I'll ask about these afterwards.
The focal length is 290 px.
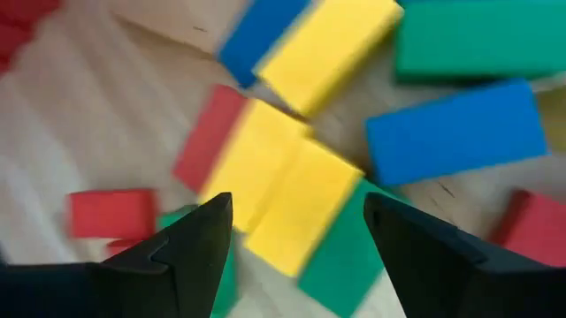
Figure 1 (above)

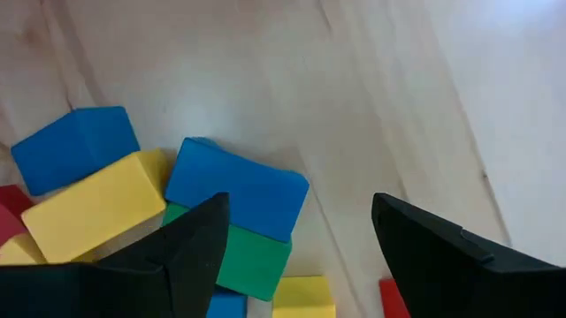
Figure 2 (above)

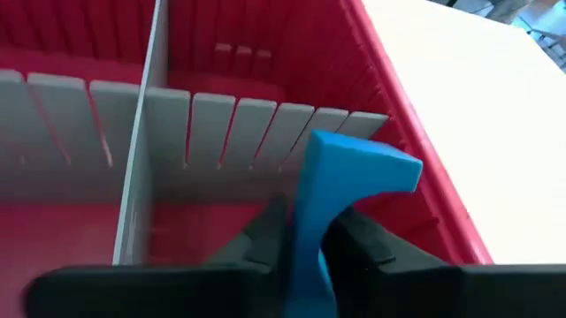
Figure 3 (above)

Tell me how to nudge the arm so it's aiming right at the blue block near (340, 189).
Approximately 1 centimeter right and 2 centimeters up.
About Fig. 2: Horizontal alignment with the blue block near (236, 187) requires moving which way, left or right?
Left, I think.
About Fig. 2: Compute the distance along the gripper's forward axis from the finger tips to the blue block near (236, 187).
2 centimeters more.
